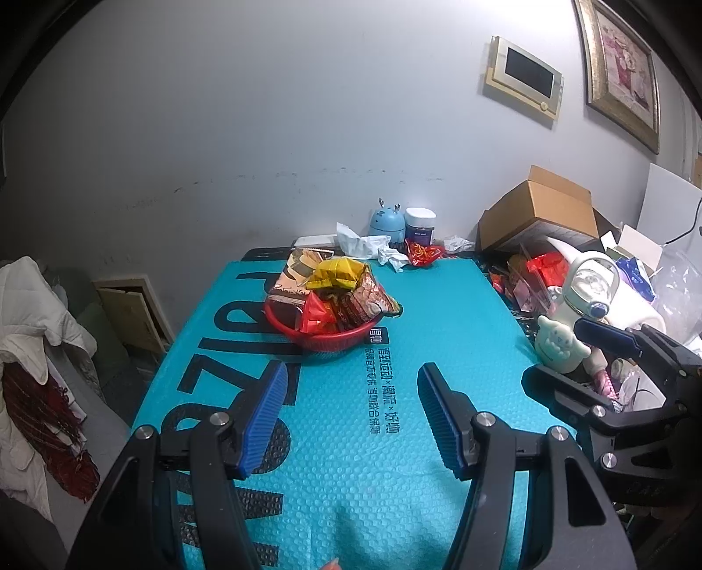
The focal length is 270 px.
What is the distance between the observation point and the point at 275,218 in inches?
25.55

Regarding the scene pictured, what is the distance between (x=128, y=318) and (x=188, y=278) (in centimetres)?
40.1

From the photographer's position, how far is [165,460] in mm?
58

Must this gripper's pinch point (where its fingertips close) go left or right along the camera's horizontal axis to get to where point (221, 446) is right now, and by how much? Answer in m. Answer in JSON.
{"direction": "left", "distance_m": 0.038}

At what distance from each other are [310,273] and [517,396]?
33.8 cm

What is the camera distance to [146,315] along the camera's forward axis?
2.609ft

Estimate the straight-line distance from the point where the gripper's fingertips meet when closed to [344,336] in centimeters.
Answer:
19.5

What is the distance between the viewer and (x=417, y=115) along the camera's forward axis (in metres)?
0.498

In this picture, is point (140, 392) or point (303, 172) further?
point (140, 392)

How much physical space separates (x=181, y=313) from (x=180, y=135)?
0.612 m

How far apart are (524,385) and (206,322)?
45.8 centimetres

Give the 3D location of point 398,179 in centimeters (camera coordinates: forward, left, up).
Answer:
(59.1, -11.5, 27.7)

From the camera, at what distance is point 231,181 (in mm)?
588

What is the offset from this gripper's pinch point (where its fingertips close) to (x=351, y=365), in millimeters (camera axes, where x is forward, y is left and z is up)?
(230, -2, -59)

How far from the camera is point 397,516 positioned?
0.194 metres

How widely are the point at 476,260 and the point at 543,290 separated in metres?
0.211

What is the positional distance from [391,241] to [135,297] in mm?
899

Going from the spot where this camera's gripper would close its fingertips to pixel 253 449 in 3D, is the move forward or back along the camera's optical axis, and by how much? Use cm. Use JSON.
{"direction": "back", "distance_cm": 6.0}

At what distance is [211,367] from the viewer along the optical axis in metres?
0.345

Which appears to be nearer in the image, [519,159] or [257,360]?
[257,360]

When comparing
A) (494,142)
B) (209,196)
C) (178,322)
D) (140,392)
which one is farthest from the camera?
(140,392)

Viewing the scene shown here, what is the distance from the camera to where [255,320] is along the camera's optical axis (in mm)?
432

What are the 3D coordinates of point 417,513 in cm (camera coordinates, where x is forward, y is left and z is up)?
(19.5, -6.6, -21.3)

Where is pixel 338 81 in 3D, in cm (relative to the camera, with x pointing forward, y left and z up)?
(45.5, 2.5, 47.4)

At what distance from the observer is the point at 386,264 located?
22.84 inches

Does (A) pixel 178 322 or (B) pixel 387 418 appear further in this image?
(A) pixel 178 322

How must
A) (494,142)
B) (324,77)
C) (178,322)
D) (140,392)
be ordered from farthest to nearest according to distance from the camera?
(140,392) → (178,322) → (494,142) → (324,77)
